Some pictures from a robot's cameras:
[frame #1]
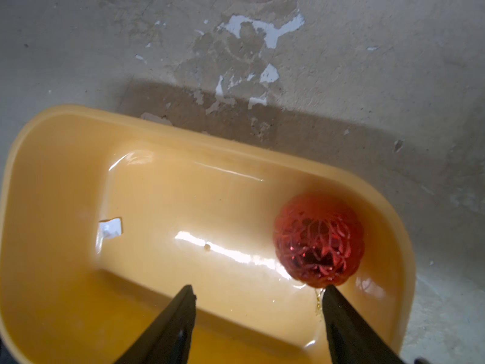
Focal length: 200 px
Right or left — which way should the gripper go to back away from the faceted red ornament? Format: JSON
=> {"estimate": "left"}
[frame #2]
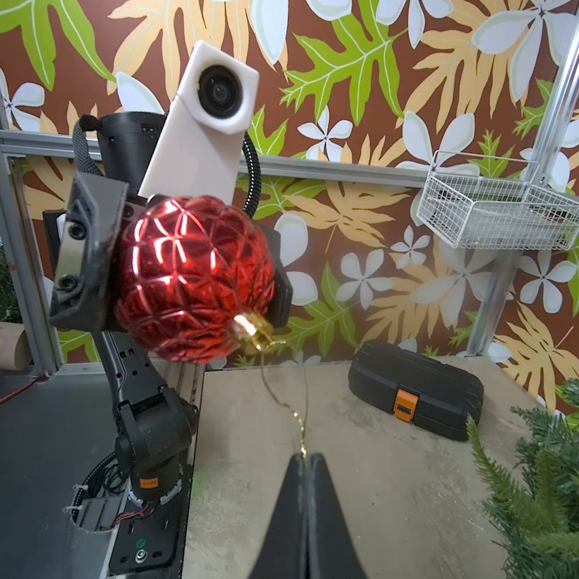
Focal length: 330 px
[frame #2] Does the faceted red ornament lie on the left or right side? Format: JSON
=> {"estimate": "left"}
